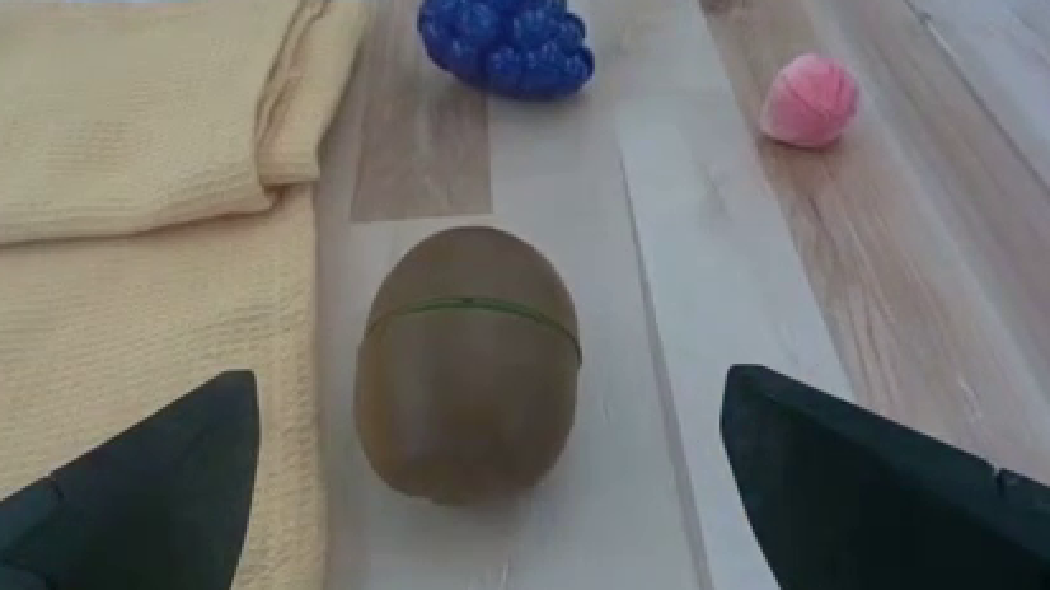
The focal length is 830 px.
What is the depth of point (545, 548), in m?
0.187
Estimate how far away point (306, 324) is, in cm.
22.7
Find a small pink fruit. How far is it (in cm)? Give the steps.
Location: (809, 97)
Edges: (797, 146), (826, 59)
Size in pixels = sqrt((826 - 797)^2 + (146 - 59)^2) = 92 px
Actual size ≈ 2.7 cm
Distance = focal length * actual size / size in pixels = 830 * 2.7 / 92 = 24.4 cm
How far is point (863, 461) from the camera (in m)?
0.078
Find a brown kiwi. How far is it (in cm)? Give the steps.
Location: (471, 359)
Edges: (467, 227), (467, 504)
Size in pixels = 504 - 227 = 277 px
Actual size ≈ 6.3 cm
Distance = focal length * actual size / size in pixels = 830 * 6.3 / 277 = 18.9 cm
